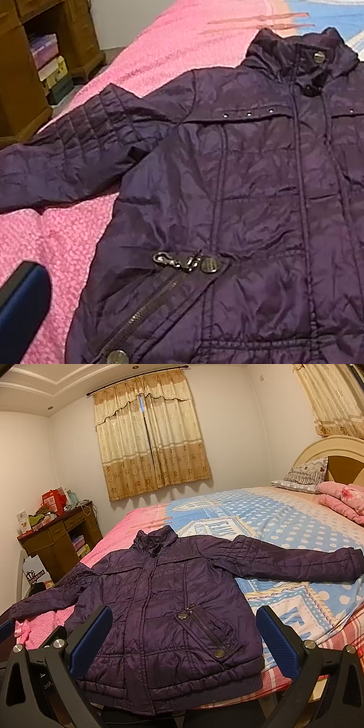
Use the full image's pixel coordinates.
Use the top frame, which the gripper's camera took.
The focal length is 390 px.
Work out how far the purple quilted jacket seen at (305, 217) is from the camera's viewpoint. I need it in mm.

Approximately 303 millimeters

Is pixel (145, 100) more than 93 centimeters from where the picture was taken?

No

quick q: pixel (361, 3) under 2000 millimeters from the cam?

Yes

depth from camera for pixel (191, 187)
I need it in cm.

Approximately 36.3 centimeters

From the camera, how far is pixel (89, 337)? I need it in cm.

Approximately 25.3 centimeters

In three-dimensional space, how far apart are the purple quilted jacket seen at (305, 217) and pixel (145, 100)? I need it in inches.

Approximately 10.0 inches

